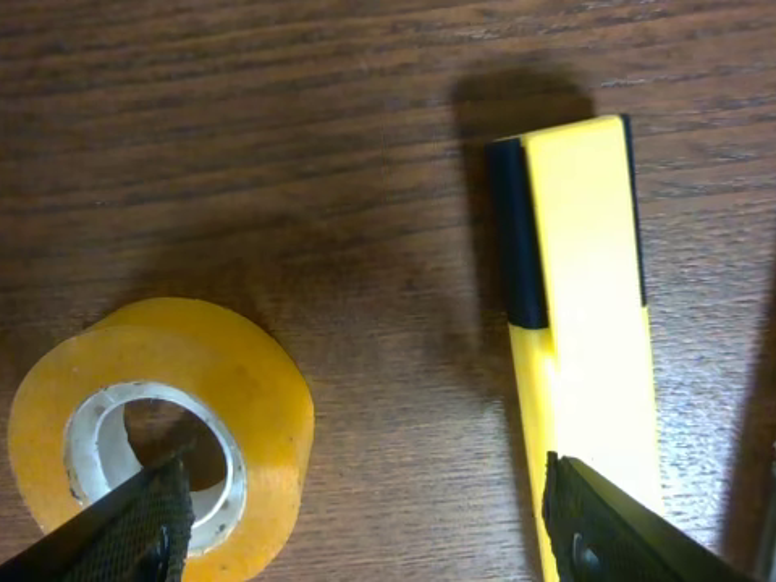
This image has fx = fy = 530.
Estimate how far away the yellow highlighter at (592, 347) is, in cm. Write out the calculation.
Physical size ≈ 2.3 cm
Endpoints: (514, 357), (649, 340)
Apparent size = √((649 - 514)² + (357 - 340)²) = 136 px
Distance from the camera = focal length · physical size / apparent size = 530 · 2.3 / 136 = 9.0 cm
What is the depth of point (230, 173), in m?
0.100
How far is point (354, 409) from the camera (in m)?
0.113
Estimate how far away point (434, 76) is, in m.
0.096
